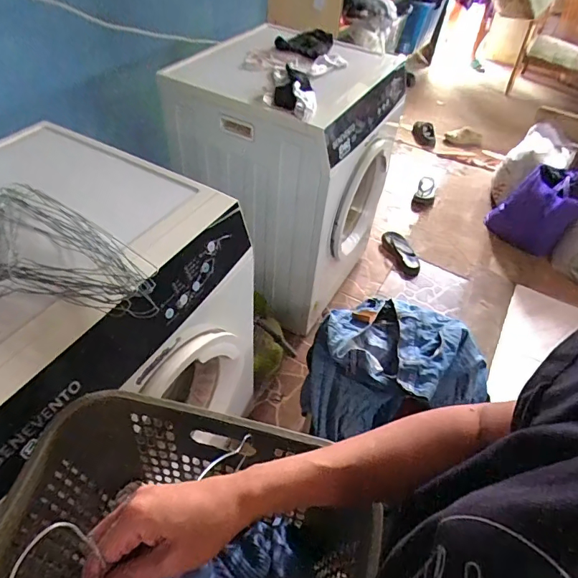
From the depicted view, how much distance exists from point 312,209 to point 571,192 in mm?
1242

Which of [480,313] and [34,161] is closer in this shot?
[34,161]

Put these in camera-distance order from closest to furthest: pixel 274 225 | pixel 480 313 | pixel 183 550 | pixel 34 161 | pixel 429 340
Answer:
pixel 183 550 → pixel 34 161 → pixel 429 340 → pixel 274 225 → pixel 480 313

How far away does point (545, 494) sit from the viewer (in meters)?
0.21

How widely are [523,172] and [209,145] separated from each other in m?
1.55

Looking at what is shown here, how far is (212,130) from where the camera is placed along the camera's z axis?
1285 millimetres

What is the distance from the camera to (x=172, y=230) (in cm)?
82.9

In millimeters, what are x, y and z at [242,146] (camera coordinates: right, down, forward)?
(-135, -409, 1236)

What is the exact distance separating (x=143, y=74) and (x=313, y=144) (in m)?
0.90

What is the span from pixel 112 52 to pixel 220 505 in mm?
1723

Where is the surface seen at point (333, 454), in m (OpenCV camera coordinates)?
(0.037, 0.135, 0.350)

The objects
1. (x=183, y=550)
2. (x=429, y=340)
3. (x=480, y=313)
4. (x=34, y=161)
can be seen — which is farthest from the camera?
(x=480, y=313)

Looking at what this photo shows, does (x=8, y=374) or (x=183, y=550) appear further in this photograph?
(x=8, y=374)

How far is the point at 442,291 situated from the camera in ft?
6.01

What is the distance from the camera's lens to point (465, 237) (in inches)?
80.74

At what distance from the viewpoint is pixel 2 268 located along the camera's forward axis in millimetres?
646

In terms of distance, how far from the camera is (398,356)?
1061 millimetres

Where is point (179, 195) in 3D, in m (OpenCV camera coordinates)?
(-0.223, -0.191, 0.878)

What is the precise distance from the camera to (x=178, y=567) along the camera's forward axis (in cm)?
28.7

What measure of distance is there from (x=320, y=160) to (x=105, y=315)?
29.20 inches

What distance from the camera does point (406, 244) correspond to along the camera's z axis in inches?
77.32

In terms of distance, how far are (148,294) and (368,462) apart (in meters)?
0.40

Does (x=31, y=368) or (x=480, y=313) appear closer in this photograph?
(x=31, y=368)
